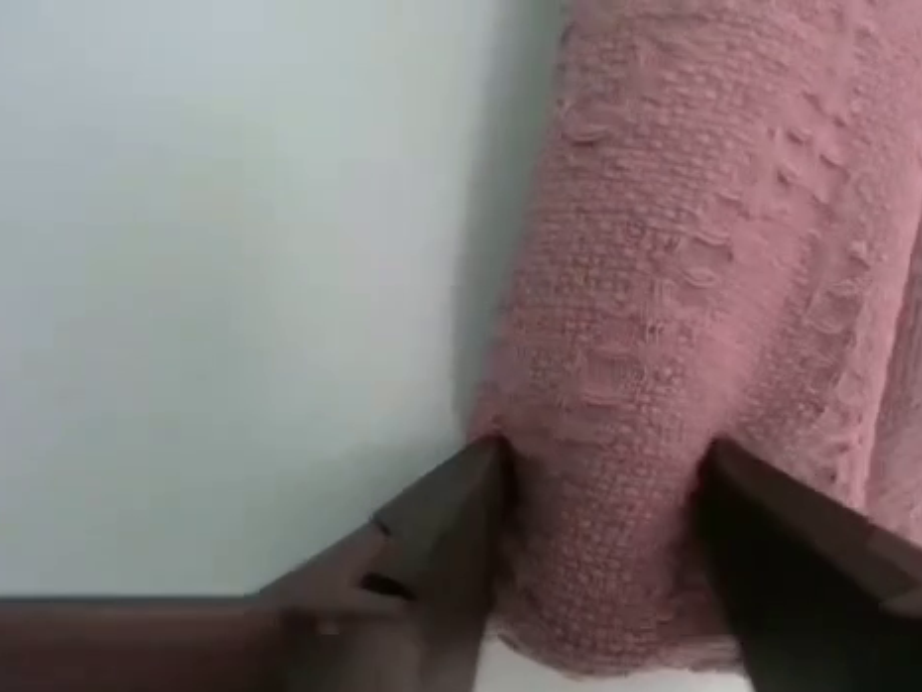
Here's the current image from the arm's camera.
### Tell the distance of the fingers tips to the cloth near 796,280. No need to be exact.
2 inches.

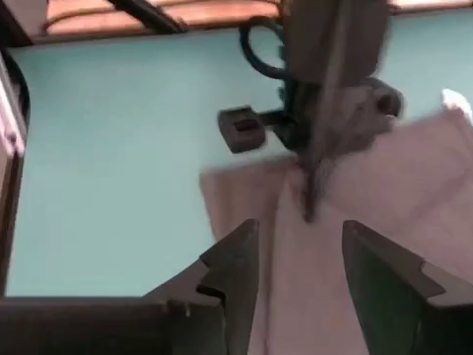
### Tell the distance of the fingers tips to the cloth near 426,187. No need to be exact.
13 inches.

